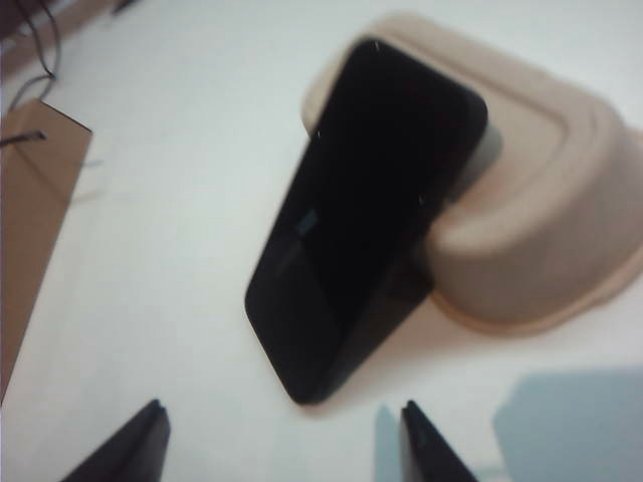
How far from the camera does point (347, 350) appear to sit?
0.664 feet

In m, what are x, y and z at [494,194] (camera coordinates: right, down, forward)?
(0.061, -0.016, 0.166)

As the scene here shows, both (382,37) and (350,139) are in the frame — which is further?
(382,37)

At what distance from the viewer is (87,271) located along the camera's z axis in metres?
0.396

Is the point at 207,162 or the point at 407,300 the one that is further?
the point at 207,162

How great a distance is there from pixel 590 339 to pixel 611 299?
0.058 feet

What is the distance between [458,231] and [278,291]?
0.107 meters

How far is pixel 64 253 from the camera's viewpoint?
43.2 centimetres

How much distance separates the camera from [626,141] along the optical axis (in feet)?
0.509

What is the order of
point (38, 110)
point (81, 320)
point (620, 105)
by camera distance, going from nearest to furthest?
point (620, 105), point (81, 320), point (38, 110)

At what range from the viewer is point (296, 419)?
228 millimetres

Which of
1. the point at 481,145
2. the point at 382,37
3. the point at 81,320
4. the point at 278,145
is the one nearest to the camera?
the point at 481,145

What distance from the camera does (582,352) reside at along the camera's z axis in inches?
6.84

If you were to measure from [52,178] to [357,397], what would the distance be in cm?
39.9

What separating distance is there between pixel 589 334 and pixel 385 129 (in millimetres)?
112

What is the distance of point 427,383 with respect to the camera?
0.658 feet

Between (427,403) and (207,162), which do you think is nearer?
(427,403)

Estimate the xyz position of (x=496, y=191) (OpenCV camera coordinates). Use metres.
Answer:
(0.062, -0.018, 0.167)

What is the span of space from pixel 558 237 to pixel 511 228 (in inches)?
0.67

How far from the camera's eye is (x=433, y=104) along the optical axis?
167mm

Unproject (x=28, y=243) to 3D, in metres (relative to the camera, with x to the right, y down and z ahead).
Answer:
(-0.281, 0.004, 0.433)

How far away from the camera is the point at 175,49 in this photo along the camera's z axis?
0.485m

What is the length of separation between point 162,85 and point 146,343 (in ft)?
0.909
